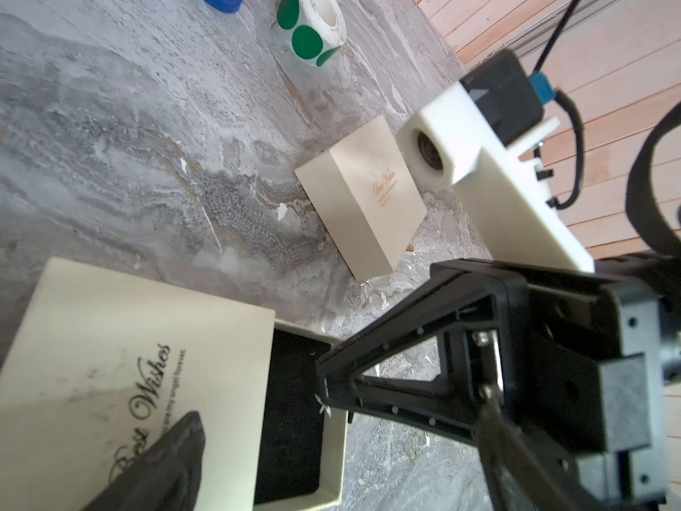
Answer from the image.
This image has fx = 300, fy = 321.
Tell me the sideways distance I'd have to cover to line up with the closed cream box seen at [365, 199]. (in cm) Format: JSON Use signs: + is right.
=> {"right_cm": 1.7}
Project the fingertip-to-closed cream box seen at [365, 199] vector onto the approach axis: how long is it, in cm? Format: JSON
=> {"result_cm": 13.5}
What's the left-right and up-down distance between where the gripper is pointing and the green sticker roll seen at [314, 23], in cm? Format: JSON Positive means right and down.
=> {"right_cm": -1.9, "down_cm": -12.8}
